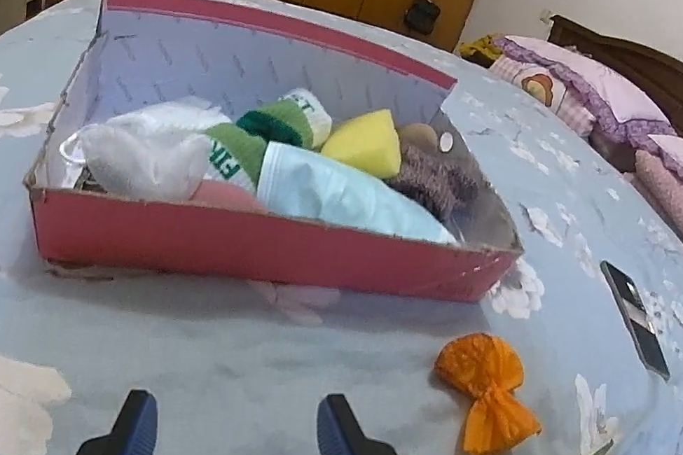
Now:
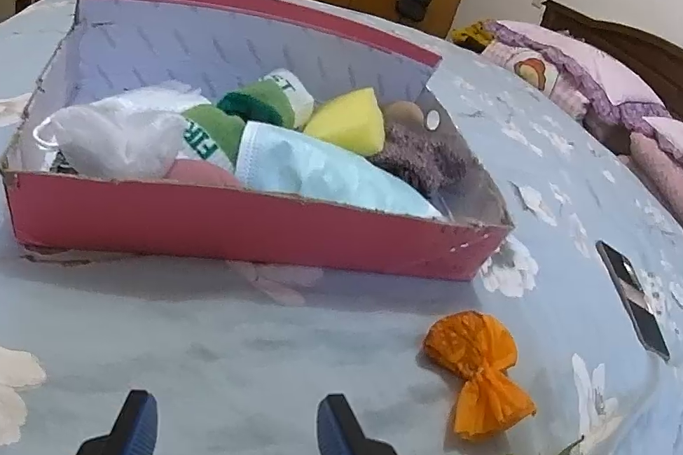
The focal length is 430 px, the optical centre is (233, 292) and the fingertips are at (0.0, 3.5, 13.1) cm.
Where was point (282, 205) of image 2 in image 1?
[305, 229]
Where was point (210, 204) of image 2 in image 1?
[234, 226]
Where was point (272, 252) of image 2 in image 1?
[292, 273]
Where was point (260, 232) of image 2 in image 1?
[281, 253]
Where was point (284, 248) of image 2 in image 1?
[304, 269]
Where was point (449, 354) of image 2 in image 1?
[459, 375]
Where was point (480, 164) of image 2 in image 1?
[492, 188]
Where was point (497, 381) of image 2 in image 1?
[504, 401]
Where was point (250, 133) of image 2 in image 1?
[272, 154]
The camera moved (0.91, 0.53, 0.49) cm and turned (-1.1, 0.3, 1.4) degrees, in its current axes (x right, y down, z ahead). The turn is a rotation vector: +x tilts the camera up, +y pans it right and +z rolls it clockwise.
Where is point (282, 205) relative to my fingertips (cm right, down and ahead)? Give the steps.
Match in image 1: (305, 229)
Lens distortion: small
With the camera's turn undone = (305, 229) rotated by (1.1, -0.3, -1.4) degrees = (301, 219)
Shift in x = 301 - 282 = 19 px
Pixels from centre = 301 - 233 = 68 px
Depth = (focal length * move right - pixels from centre * move ahead) / shift = (430 * 0.91 - 68 * 0.49) / 19 = (391.3 - 33.32) / 19 = 357.98 / 19 = 18.8 cm
Right of the camera = (x - centre x) * depth / focal length = (282 - 233) * 18.8 / 430 = 2.1 cm
Down from the camera = (y - centre y) * depth / focal length = (205 - 292) * 18.8 / 430 = -3.8 cm
Offset = (right, down, depth) - fingertips = (2.1, -3.8, 18.8) - (0.0, 3.5, 13.1) = (2.1, -7.3, 5.7) cm
Is that point where the fingertips would close? no
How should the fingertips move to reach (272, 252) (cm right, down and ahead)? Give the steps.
Match in image 1: (292, 273)
Lens distortion: too large to triangulate
Estimated depth: about 21.0 cm
Right of the camera = (x - centre x) * depth / focal length = (272 - 233) * 21.0 / 430 = 1.9 cm
Down from the camera = (y - centre y) * depth / focal length = (252 - 292) * 21.0 / 430 = -2.0 cm
Offset = (right, down, depth) - fingertips = (1.9, -2.0, 21.0) - (0.0, 3.5, 13.1) = (1.9, -5.5, 7.9) cm
Is that point where the fingertips would close? no
